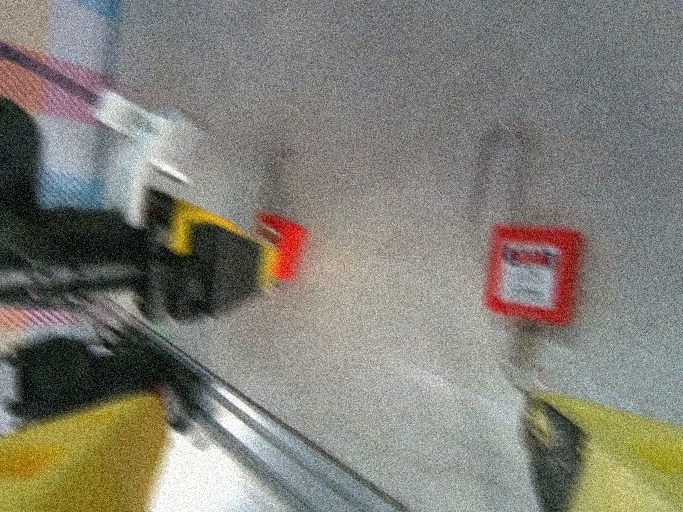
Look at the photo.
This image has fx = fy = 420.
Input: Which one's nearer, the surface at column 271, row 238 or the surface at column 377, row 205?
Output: The surface at column 377, row 205
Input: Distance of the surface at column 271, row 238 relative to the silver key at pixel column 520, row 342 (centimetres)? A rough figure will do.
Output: 20 cm
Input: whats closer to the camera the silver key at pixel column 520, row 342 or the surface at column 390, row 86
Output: The silver key at pixel column 520, row 342
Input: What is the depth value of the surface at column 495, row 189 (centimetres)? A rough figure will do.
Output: 24 cm
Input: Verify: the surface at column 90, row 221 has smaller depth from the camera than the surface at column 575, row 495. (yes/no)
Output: No
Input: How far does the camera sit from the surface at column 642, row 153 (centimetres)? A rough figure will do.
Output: 19 cm
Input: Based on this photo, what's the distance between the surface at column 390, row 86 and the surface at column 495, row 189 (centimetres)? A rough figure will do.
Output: 11 cm
